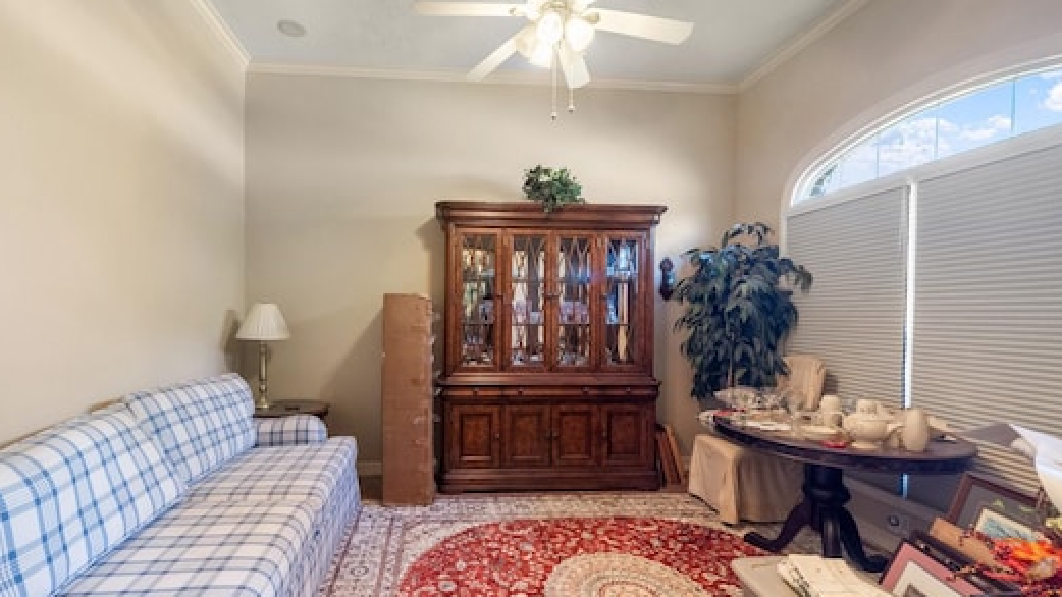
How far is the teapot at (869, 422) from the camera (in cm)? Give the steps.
Opposite edges: (841, 422), (899, 422)
Actual size ≈ 26.1 cm
Size in the image = 899 − 841 = 58 px
Focal length ≈ 460 px
Distance = focal length × actual size ÷ size in the image = 460 × 26.1 ÷ 58 = 207.0 cm
